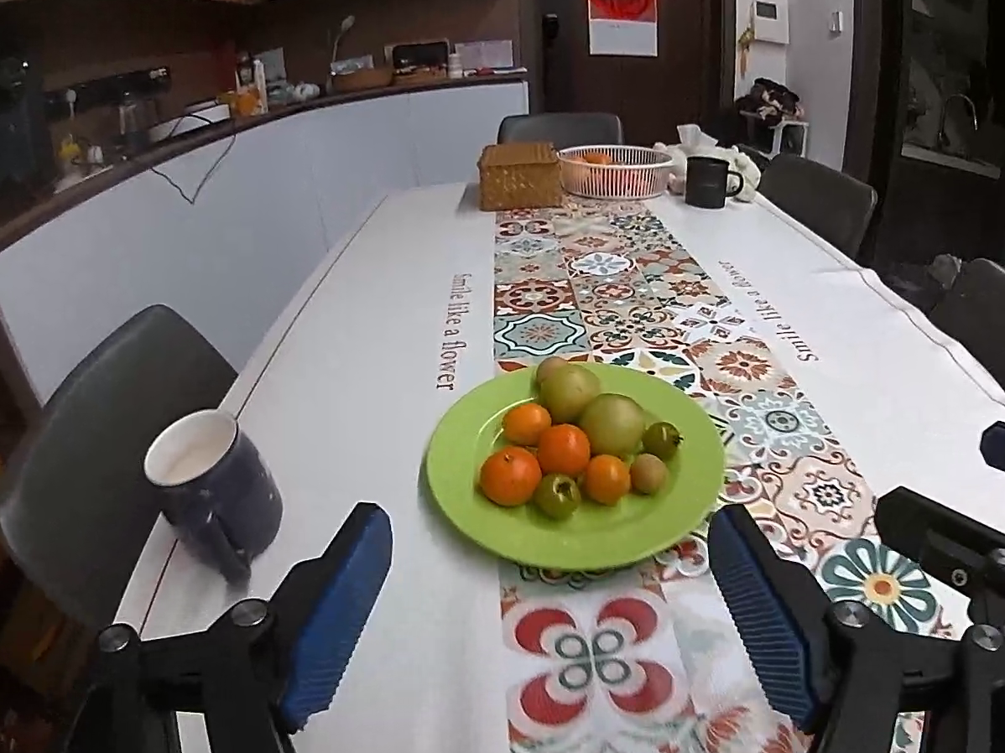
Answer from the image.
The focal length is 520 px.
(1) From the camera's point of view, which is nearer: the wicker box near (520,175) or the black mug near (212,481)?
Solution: The black mug.
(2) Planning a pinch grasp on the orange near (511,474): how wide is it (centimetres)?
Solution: 3.9 centimetres.
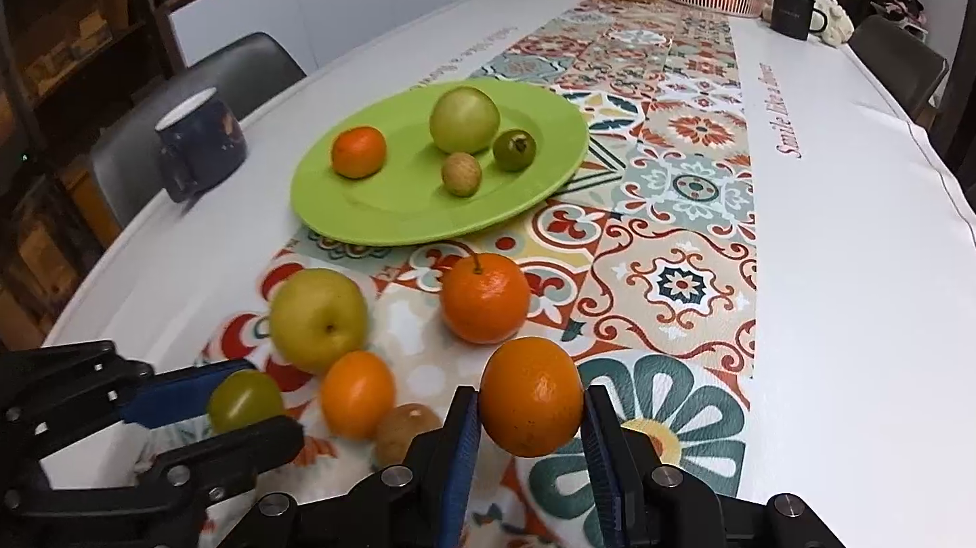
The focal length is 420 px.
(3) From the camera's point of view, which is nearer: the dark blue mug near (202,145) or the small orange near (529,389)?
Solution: The small orange.
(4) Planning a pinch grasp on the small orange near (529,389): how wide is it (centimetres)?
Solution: 2.9 centimetres.
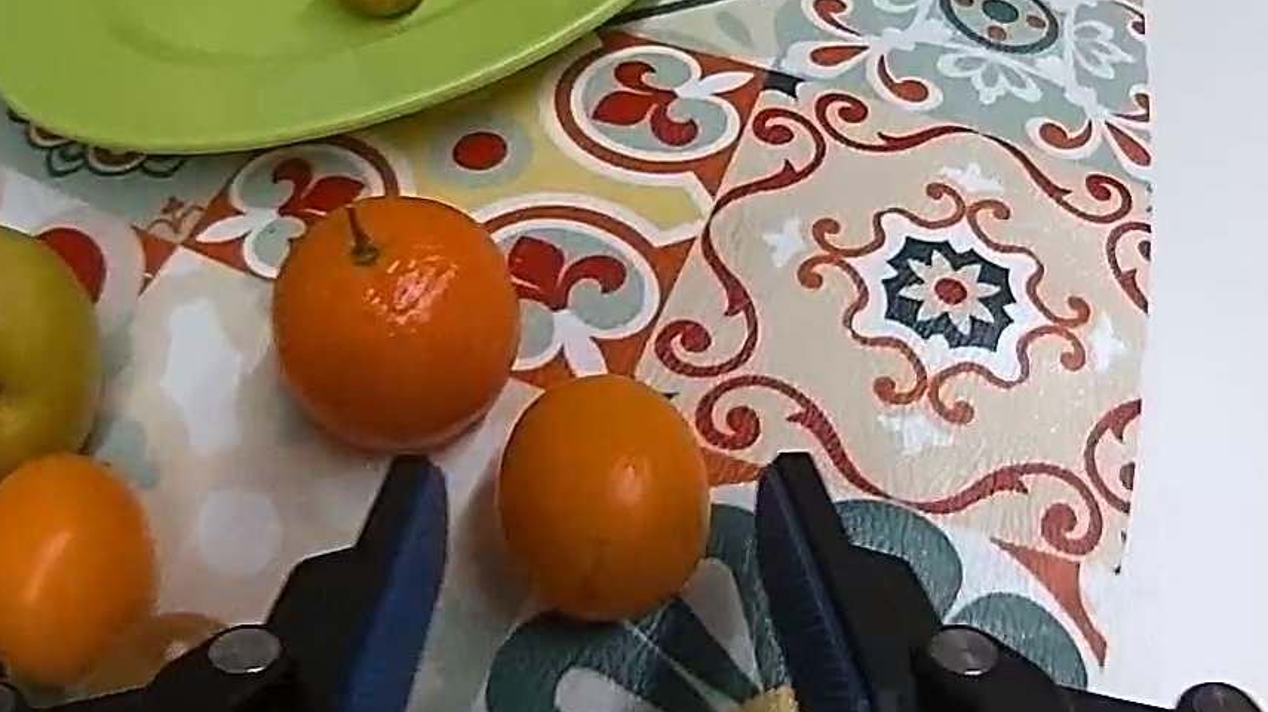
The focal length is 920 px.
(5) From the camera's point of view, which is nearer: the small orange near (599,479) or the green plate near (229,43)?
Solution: The small orange.
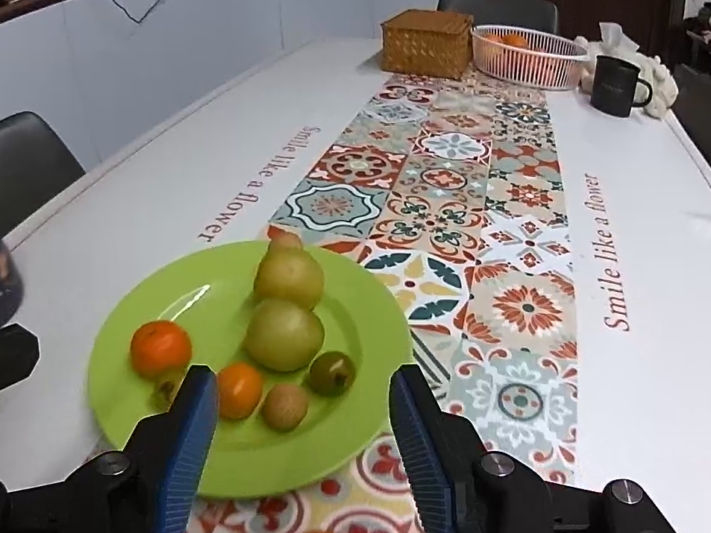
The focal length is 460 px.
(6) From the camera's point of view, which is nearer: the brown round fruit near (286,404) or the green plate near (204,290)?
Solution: The brown round fruit.
